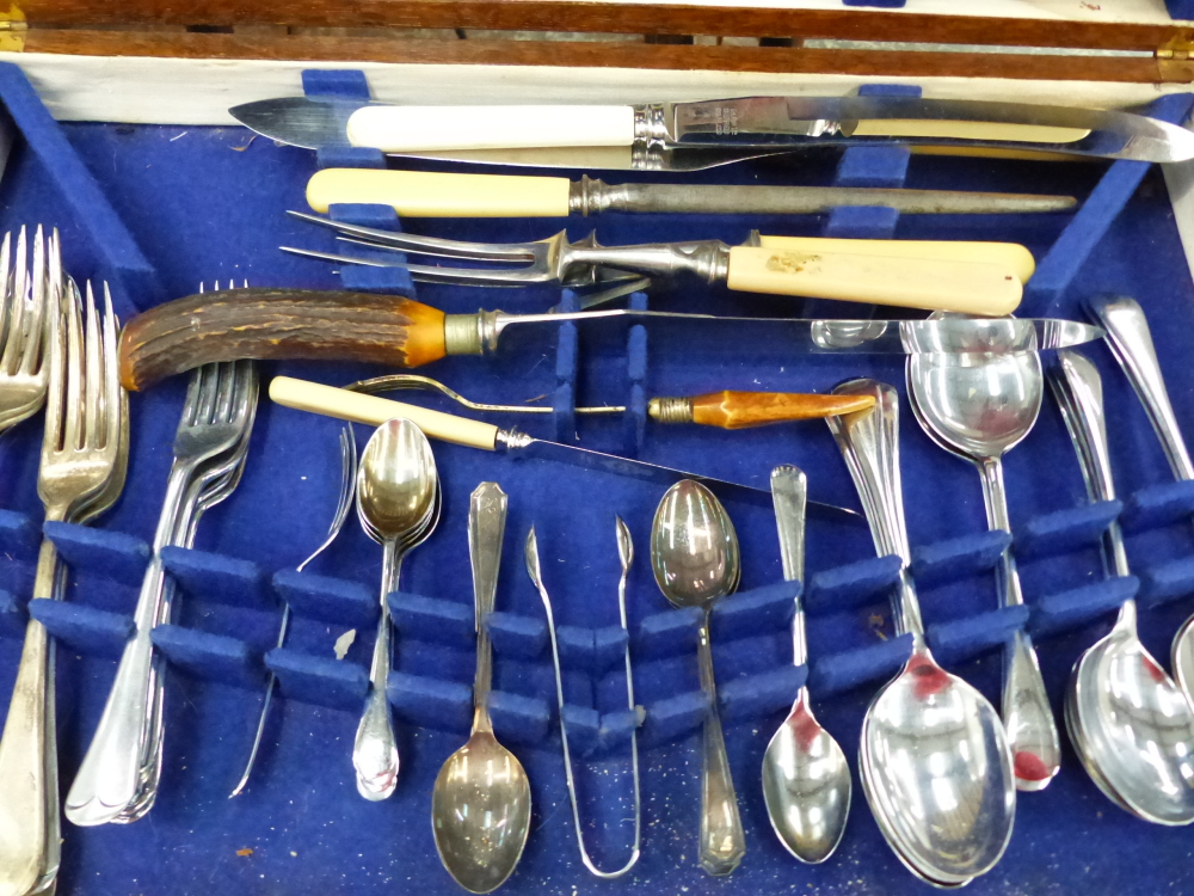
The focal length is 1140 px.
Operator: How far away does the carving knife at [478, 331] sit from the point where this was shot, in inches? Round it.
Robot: The camera is 18 inches from the carving knife at [478, 331].
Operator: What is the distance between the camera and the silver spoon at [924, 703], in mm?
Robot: Close to 419 millimeters.
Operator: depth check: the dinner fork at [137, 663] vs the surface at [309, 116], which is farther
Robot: The surface at [309, 116] lies farther out.
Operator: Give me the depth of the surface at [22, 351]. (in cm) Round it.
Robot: Close to 47 centimeters.
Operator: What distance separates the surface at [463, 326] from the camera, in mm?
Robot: I'd estimate 461 millimeters.
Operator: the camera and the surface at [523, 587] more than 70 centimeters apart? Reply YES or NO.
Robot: NO
